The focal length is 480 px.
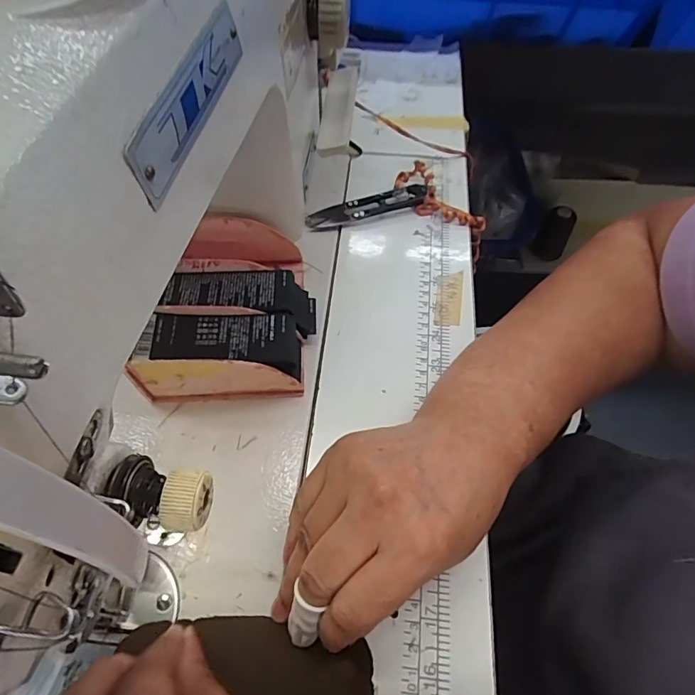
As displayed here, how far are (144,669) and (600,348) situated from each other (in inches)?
11.32

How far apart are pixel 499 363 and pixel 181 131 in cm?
20.1

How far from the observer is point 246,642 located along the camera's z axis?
236 millimetres

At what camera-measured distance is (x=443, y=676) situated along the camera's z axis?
0.760ft

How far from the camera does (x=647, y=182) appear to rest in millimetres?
1096

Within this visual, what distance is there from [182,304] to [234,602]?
0.580ft

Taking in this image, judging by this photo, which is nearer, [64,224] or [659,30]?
[64,224]

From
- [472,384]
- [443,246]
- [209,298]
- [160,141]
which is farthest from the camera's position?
[443,246]

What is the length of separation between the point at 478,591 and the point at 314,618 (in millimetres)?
91

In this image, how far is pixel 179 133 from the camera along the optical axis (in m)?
0.17

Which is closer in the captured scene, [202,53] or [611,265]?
[202,53]

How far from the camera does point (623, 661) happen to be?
8.80 inches

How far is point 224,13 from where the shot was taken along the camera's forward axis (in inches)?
7.59

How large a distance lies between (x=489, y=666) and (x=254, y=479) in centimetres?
15.6

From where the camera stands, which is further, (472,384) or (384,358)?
(384,358)

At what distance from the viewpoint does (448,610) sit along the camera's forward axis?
247 mm

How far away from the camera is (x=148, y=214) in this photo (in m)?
0.15

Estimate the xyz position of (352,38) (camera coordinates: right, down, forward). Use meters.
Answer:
(0.006, -0.361, 0.557)

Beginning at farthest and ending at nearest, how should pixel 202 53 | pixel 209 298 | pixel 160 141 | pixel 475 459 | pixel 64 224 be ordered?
pixel 209 298, pixel 475 459, pixel 202 53, pixel 160 141, pixel 64 224

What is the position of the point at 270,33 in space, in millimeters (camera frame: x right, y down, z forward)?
(-42, -169, 257)

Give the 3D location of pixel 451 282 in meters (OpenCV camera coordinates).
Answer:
(0.081, -0.050, 0.370)

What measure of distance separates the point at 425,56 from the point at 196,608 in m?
0.60

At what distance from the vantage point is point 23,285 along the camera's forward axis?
0.11 meters
